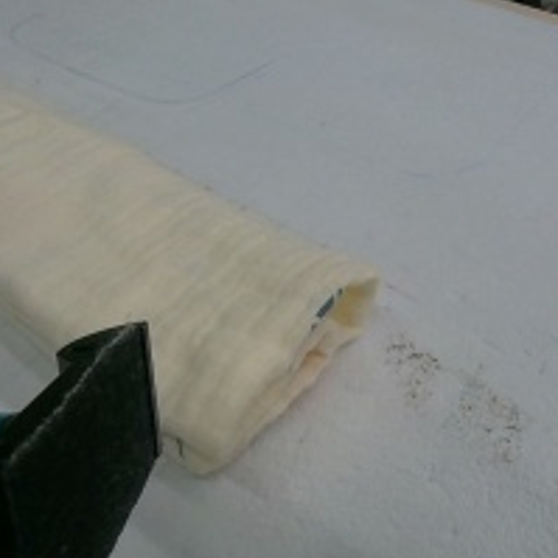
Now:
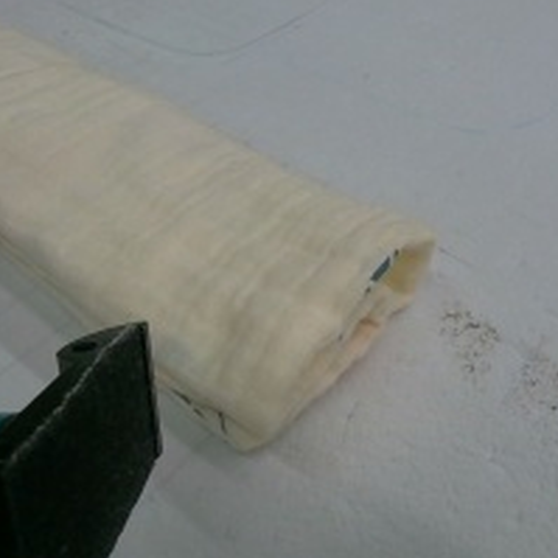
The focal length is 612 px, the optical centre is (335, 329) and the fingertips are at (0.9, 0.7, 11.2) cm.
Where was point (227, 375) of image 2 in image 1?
[184, 406]
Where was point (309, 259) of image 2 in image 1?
[262, 299]
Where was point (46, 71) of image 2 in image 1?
[25, 121]
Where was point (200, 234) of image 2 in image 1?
[164, 278]
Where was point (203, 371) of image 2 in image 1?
[163, 402]
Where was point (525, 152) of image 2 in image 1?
[468, 194]
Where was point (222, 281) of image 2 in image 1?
[183, 321]
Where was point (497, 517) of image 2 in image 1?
[434, 531]
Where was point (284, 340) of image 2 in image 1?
[237, 373]
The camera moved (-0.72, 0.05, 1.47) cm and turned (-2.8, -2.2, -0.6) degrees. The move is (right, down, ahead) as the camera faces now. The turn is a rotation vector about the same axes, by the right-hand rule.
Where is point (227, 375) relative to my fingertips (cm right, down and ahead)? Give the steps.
Same point in image 1: (184, 406)
Lens distortion: small
With the camera's turn undone = (184, 406) rotated by (2.8, 2.2, 0.6) degrees = (209, 374)
Parallax in x = 209 - 227 = -18 px
Pixels from centre = 209 - 335 = -126 px
Depth = (focal length * move right - pixels from centre * move ahead) / parallax = (612 * (-0.72) - (-126) * 1.47) / (-18) = (-440.64 - (-185.22)) / (-18) = -255.42 / (-18) = 14.2 cm
Right of the camera = (x - centre x) * depth / focal length = (227 - 335) * 14.2 / 612 = -2.5 cm
Down from the camera = (y - centre y) * depth / focal length = (375 - 329) * 14.2 / 612 = 1.1 cm
Offset = (right, down, depth) - fingertips = (-2.5, 1.1, 14.2) - (0.9, 0.7, 11.2) = (-3.4, 0.4, 3.0) cm
Is that point where the fingertips would close? no
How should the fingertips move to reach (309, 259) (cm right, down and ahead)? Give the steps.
Same point in image 1: (262, 299)
Lens distortion: small
With the camera's turn undone = (262, 299) rotated by (2.8, 2.2, 0.6) degrees = (286, 268)
Parallax in x = 286 - 309 = -23 px
Pixels from centre = 286 - 335 = -49 px
Depth = (focal length * move right - pixels from centre * move ahead) / parallax = (612 * (-0.72) - (-49) * 1.47) / (-23) = (-440.64 - (-72.03)) / (-23) = -368.61 / (-23) = 16.0 cm
Right of the camera = (x - centre x) * depth / focal length = (309 - 335) * 16.0 / 612 = -0.7 cm
Down from the camera = (y - centre y) * depth / focal length = (259 - 329) * 16.0 / 612 = -1.8 cm
Offset = (right, down, depth) - fingertips = (-0.7, -1.8, 16.0) - (0.9, 0.7, 11.2) = (-1.6, -2.5, 4.8) cm
Is that point where the fingertips would close? no
